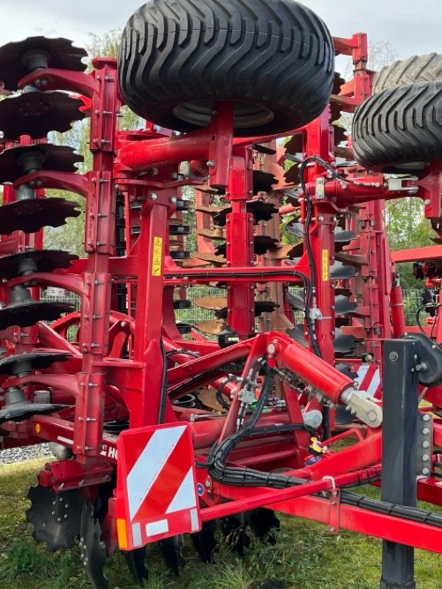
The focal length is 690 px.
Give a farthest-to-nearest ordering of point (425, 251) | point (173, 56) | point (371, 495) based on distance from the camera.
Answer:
point (425, 251)
point (371, 495)
point (173, 56)

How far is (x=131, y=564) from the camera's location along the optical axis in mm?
3570

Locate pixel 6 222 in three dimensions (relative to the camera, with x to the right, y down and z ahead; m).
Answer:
(-1.16, -0.39, 3.70)

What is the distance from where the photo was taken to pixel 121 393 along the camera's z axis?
146 inches

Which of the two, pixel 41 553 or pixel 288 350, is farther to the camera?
pixel 41 553

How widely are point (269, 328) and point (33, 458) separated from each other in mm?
2803

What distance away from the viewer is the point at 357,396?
2.85 m

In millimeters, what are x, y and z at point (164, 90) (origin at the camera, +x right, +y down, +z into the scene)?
(-218, -786, 2673)

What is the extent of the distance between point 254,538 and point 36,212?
7.61ft

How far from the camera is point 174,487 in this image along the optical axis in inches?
109

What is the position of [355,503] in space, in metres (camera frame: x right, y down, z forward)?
(0.50, 0.79, 2.60)

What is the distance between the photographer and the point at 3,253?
4030mm

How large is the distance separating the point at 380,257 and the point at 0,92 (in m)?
3.96

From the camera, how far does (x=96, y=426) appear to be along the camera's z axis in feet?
10.9

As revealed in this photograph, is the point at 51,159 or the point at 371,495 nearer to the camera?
the point at 51,159

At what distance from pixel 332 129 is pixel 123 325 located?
291 centimetres

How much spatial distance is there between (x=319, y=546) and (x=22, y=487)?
2.54m

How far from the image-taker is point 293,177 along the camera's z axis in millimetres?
7382

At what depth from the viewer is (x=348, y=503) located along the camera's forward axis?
2627 millimetres

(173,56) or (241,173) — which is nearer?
(173,56)

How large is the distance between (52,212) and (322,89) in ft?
5.29

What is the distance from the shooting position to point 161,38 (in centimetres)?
259

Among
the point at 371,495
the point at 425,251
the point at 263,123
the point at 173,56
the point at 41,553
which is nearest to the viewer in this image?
the point at 173,56
